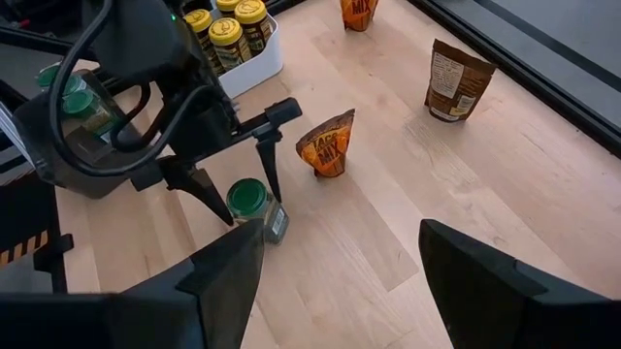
> Compared with the green-lidded jar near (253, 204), does the brown packet near (462, 74) have more room between it and the photo's bottom edge?
Yes
> Seen from in front of a backlit sign showing this photo, does the green-lidded jar appear to the right or left of the brown packet near (462, 74)?
Left
> If the brown packet near (462, 74) were moved to the other side of the green-lidded jar, which way would it travel in the picture, left or right?
Left
